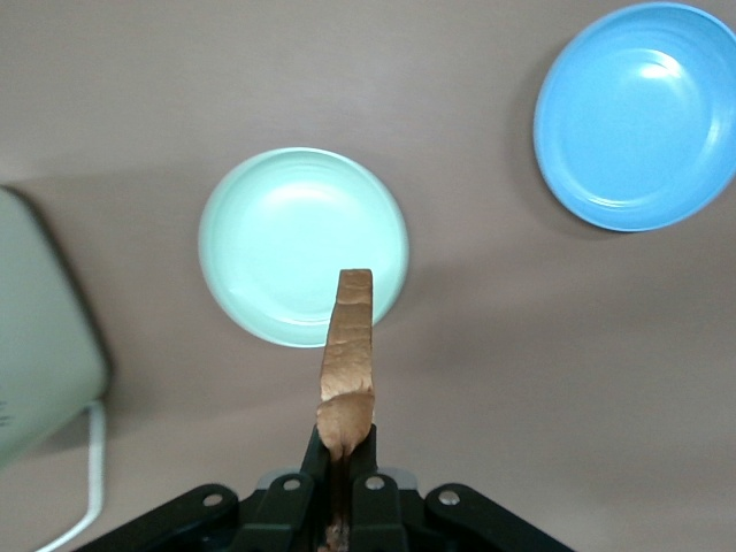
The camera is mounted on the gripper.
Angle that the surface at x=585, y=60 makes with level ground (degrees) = 23°
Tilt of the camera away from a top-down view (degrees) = 13°
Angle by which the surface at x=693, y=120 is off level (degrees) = 6°
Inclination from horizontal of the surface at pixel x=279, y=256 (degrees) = 1°
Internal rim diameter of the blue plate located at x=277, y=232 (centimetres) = 19 centimetres
